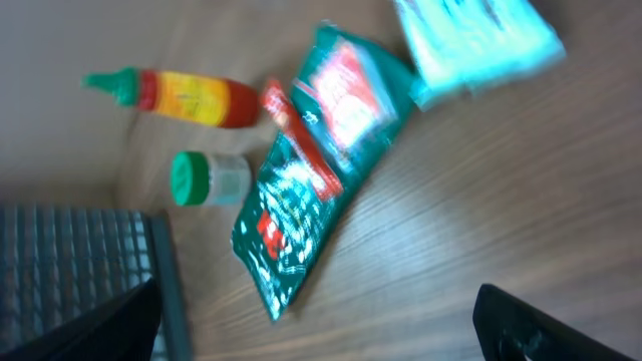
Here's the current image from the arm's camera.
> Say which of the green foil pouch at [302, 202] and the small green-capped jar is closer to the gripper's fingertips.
green foil pouch
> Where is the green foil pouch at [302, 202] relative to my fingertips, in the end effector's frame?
left 17 mm; down 87 mm; forward 221 mm
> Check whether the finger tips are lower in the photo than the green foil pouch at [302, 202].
yes
